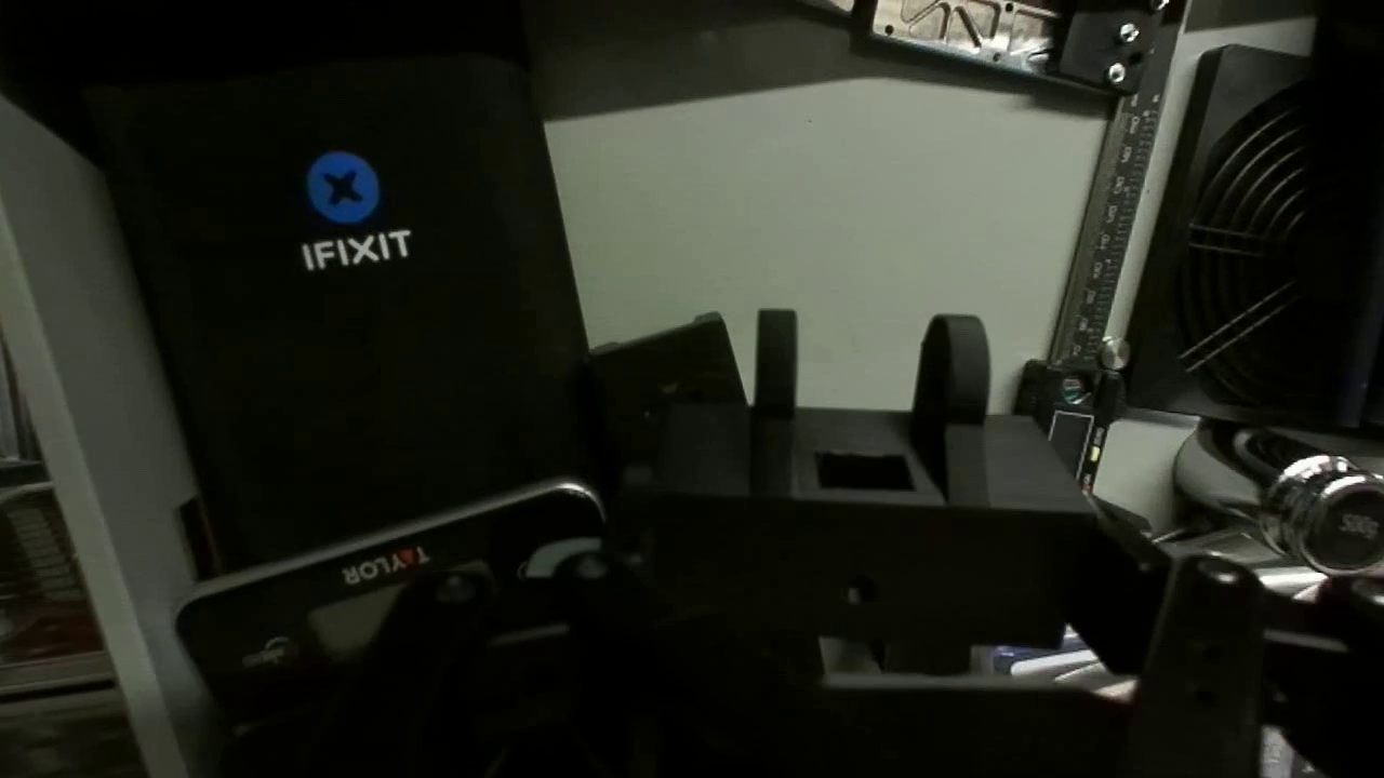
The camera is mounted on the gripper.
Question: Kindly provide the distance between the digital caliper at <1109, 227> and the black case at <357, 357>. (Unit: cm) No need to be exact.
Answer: 26 centimeters

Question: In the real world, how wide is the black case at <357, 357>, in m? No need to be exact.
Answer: 0.13 meters

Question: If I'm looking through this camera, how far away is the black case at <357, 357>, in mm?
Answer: 260 millimeters

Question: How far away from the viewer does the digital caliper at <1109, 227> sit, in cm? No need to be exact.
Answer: 28 centimeters

